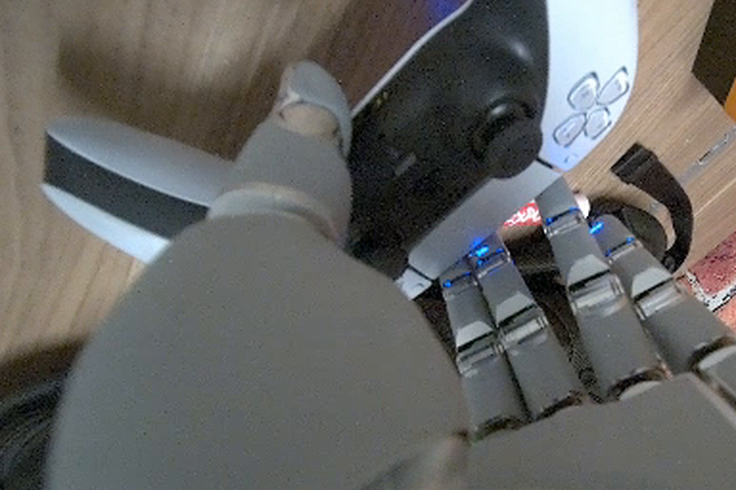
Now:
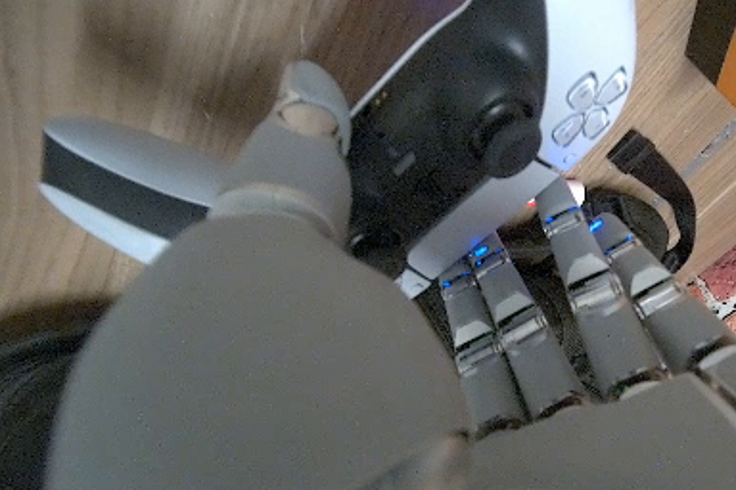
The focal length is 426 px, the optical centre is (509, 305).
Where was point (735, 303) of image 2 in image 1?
[723, 297]
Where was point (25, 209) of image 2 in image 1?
[27, 260]
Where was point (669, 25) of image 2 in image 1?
[679, 46]
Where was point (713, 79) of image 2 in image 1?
[720, 99]
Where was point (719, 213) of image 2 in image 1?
[713, 211]
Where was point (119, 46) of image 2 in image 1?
[130, 99]
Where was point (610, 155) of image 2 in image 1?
[614, 168]
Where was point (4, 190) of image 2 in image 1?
[6, 244]
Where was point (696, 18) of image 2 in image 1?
[706, 38]
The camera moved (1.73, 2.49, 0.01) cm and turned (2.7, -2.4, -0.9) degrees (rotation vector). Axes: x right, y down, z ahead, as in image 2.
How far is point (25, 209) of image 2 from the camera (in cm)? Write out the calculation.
Same point in image 1: (27, 260)
Lens distortion: small, but non-square pixels can throw off triangulation
Depth ≈ 17.0 cm
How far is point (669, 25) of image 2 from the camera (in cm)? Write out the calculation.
Same point in image 1: (679, 46)
Lens distortion: small, but non-square pixels can throw off triangulation
Depth ≈ 24.7 cm
